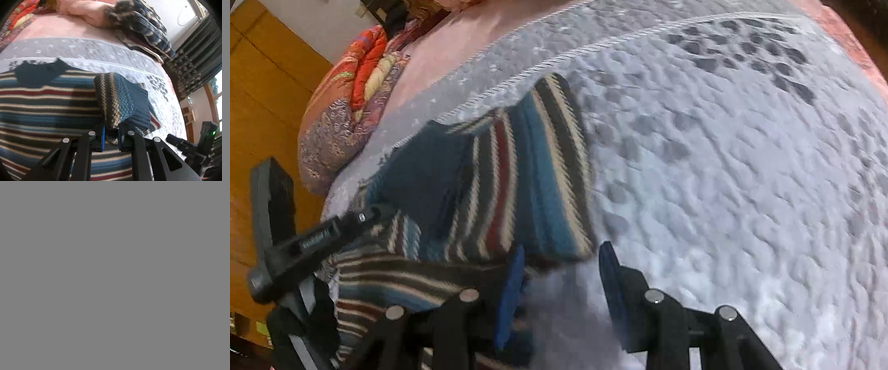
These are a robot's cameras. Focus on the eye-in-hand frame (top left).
Input: camera to the spot at pixel x=155, y=55 distance pls
Output: The camera is 20.5 in from the spot at pixel x=155, y=55.
Input: Depth of the striped knit sweater at x=45, y=106 from the viewer?
Output: 5.8 in from the camera.
Input: distance camera the sleeve at x=122, y=100
Output: Roughly 4.4 in from the viewpoint.
Input: How far into the scene is the spot at pixel x=163, y=107, counting from the camera?
Output: Looks like 13.0 in.
